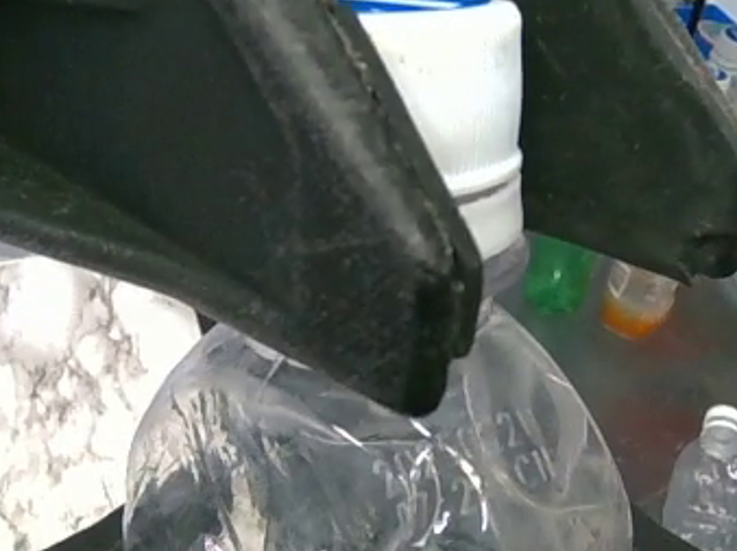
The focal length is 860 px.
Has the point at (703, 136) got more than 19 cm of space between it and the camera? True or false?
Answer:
False
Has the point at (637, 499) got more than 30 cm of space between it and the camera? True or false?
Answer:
True
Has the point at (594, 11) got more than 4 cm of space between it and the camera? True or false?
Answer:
True
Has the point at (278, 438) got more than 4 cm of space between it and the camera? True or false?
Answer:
True
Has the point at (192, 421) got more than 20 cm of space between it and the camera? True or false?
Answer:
False
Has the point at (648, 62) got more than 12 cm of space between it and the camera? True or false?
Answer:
False
